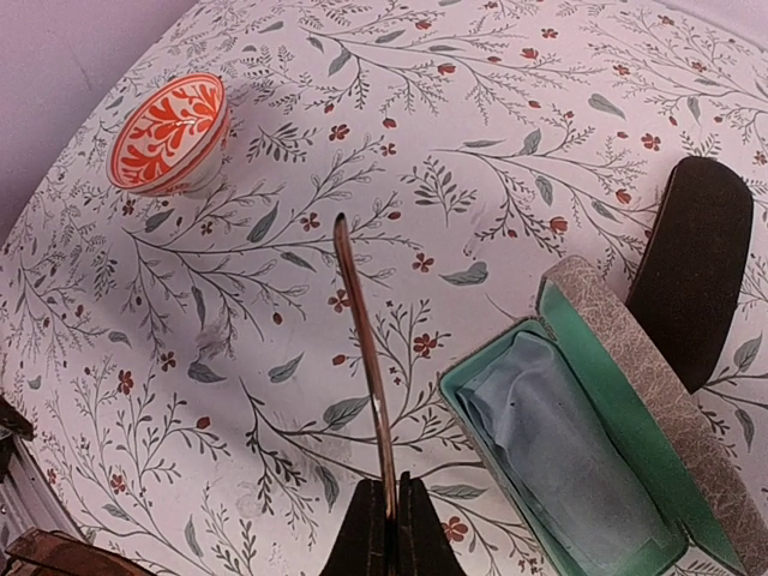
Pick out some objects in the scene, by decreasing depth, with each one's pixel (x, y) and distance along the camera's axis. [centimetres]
- orange and white bowl: [174, 142]; 31.2 cm
- gray cloth: [528, 407]; 19.3 cm
- brown object: [684, 292]; 17.0 cm
- green box: [647, 414]; 12.0 cm

